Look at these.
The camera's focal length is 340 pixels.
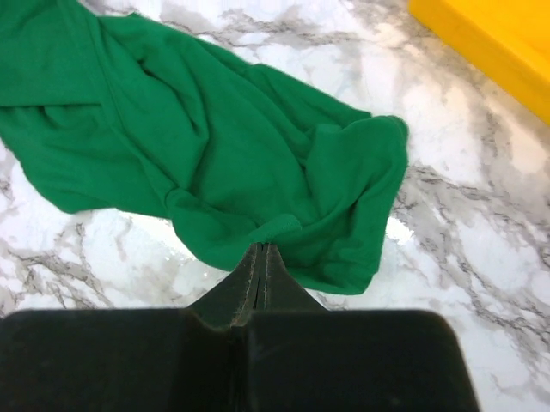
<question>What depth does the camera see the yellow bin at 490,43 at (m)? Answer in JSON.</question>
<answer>{"value_m": 0.250}</answer>
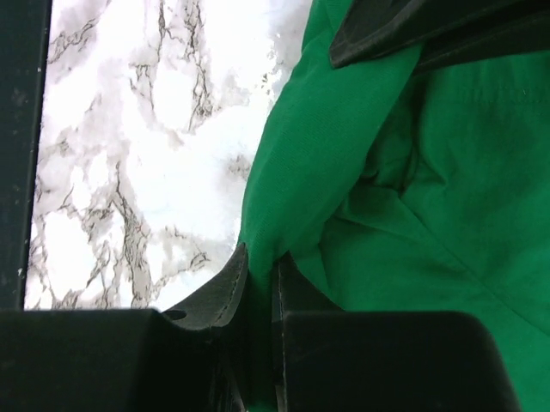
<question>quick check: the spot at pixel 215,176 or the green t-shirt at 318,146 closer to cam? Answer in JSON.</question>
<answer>{"value": "green t-shirt at 318,146"}</answer>
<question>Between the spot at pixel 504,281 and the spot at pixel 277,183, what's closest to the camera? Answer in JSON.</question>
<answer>{"value": "spot at pixel 277,183"}</answer>
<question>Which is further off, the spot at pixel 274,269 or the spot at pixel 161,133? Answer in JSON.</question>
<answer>{"value": "spot at pixel 161,133"}</answer>
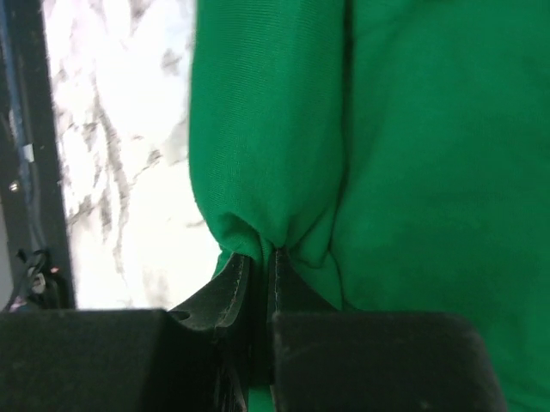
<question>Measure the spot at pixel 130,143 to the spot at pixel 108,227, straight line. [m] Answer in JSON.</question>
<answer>{"value_m": 0.077}</answer>
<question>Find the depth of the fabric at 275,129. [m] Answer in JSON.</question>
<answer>{"value_m": 0.117}</answer>
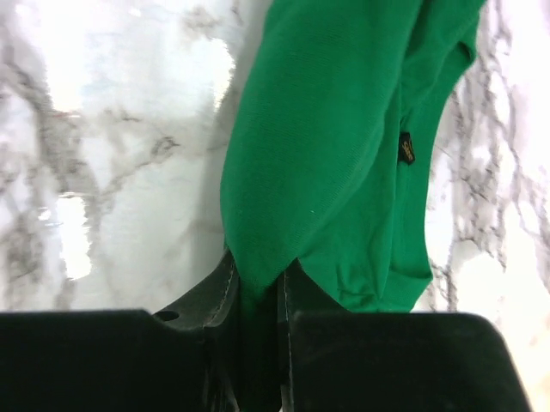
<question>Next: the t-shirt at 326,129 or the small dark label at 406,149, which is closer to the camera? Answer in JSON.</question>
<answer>{"value": "t-shirt"}</answer>
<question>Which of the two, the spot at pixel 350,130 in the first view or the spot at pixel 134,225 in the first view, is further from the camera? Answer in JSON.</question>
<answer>{"value": "spot at pixel 134,225 in the first view"}</answer>
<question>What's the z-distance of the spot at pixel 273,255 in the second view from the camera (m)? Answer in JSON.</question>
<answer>{"value_m": 0.113}</answer>
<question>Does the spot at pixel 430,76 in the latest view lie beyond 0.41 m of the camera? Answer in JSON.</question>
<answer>{"value": false}</answer>
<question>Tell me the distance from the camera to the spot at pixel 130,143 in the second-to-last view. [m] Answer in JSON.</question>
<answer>{"value_m": 0.232}</answer>
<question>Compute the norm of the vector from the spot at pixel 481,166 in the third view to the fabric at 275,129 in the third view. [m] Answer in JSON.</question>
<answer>{"value_m": 0.077}</answer>
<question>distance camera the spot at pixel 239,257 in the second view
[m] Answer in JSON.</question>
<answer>{"value_m": 0.125}</answer>
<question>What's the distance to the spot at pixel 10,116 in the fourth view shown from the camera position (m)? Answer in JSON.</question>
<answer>{"value_m": 0.140}</answer>
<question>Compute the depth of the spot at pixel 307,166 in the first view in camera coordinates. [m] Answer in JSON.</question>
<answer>{"value_m": 0.291}</answer>
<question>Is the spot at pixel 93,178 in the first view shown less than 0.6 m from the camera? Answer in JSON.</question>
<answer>{"value": true}</answer>
